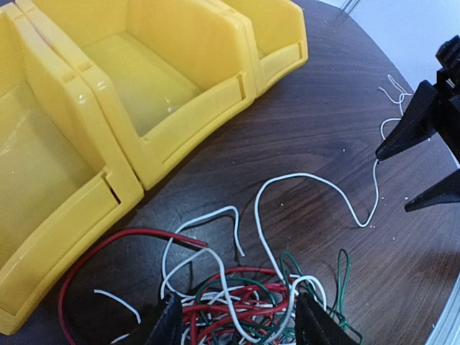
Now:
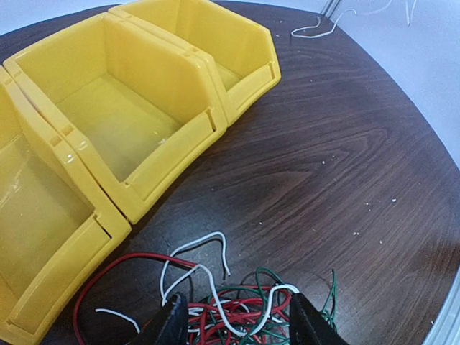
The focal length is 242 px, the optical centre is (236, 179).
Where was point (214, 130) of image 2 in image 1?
[243, 98]
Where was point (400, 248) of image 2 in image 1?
[410, 247]
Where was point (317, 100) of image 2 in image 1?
[338, 89]
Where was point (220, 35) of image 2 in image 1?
[249, 8]
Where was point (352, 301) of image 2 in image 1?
[365, 296]
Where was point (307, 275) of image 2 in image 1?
[325, 265]
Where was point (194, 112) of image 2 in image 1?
[221, 78]
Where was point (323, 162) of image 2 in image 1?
[343, 149]
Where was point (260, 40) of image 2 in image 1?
[292, 17]
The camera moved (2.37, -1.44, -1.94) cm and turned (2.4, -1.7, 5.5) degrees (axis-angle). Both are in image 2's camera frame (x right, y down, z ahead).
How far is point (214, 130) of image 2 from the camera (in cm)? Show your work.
In image 1: (243, 98)
Lens distortion: small
Without the rotation = (243, 98) rotated by (-2.4, 1.7, -5.5) degrees = (243, 108)
Parallax in x = 243 - 214 = 29 px
Pixels from centre = 243 - 236 = 7 px
Depth = (focal length · move right - pixels from centre · move ahead) / parallax = (242 · 2.37 - 7 · (-1.94)) / 29 = (573.54 - (-13.58)) / 29 = 587.12 / 29 = 20.2 cm
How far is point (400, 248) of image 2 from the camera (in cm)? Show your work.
In image 1: (410, 247)
Lens distortion: too large to triangulate
Depth ≈ 24.9 cm
